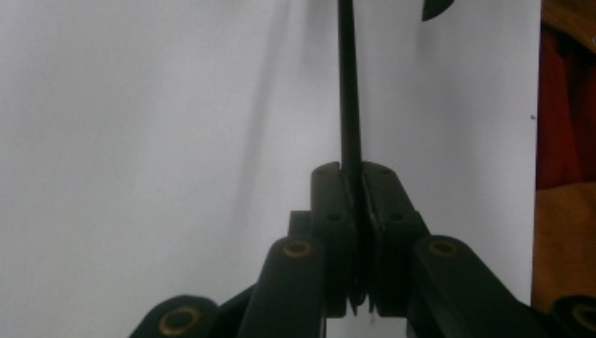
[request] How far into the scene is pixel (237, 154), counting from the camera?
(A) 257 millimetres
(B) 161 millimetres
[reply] (B)
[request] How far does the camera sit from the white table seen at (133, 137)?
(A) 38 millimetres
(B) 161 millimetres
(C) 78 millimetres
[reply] (B)
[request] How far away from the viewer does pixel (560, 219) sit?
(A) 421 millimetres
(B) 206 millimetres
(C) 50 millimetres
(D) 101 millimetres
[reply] (B)
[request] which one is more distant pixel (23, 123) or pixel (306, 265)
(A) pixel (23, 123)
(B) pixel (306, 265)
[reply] (A)
